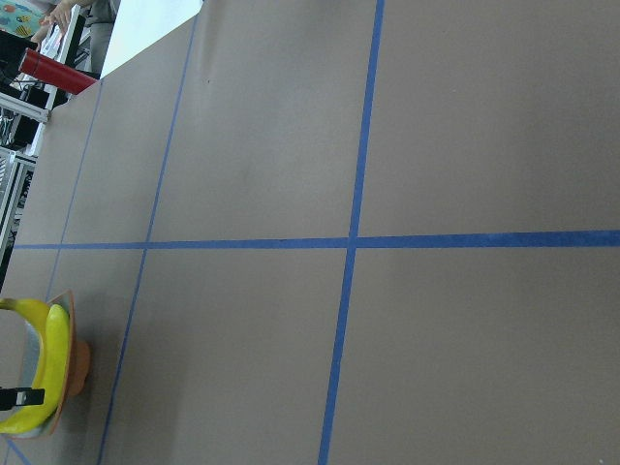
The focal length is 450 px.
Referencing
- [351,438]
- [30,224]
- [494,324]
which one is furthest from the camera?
[30,224]

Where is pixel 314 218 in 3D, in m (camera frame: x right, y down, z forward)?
(0.004, -0.012, 0.440)

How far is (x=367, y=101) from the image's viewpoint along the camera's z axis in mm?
428

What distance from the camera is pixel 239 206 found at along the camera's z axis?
53.2 cm

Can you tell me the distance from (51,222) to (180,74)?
21.50 inches

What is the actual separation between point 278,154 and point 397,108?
156 millimetres

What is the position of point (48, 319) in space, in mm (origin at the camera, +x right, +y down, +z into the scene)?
(-405, 137, 692)

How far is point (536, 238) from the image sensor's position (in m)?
0.293

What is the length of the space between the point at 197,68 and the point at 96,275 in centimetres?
39.5

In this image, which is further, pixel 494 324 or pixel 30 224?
pixel 30 224

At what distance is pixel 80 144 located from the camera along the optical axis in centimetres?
101.8

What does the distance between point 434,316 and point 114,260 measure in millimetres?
588

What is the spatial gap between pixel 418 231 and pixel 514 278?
8.3cm

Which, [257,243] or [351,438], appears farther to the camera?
[257,243]

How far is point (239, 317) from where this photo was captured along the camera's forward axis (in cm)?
48.3

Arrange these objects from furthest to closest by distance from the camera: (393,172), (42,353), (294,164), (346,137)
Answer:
(42,353) > (294,164) > (346,137) > (393,172)

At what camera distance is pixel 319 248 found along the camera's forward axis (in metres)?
0.425

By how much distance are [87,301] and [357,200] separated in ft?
1.938

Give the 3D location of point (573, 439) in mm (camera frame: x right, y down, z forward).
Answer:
(150, 118, 253)

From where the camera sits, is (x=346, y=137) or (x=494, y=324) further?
(x=346, y=137)

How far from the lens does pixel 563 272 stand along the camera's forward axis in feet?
0.908

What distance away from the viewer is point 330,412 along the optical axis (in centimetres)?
37.1

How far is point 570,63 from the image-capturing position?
0.304 meters
